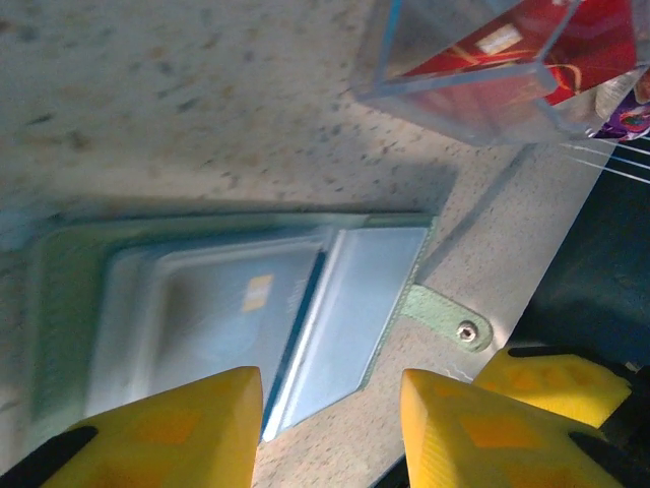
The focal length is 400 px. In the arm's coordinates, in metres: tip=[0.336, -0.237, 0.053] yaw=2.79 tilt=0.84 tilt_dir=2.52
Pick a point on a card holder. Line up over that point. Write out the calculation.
Card holder: at (203, 305)
Going straight down, the gripper lands at: (246, 316)
Offset right in the image ≈ -0.011 m
Offset up in the image ≈ 0.013 m
Image right, in the arm's axes = (cos(yaw), sin(yaw)) = (cos(2.79), sin(2.79)) = (-0.939, 0.344)
Image up, in the arm's axes = (-sin(yaw), cos(yaw)) = (-0.344, -0.939)
Move = offset right × image right + offset up × image up = -0.011 × (-0.939, 0.344) + 0.013 × (-0.344, -0.939) = (0.006, -0.016) m
New position = tip + move = (0.336, -0.237) + (0.006, -0.016) = (0.342, -0.253) m
Distance to move = √(0.006² + (-0.016)²) = 0.017 m
Lined up before moving (within 0.02 m)? 0.017 < 0.02, so yes
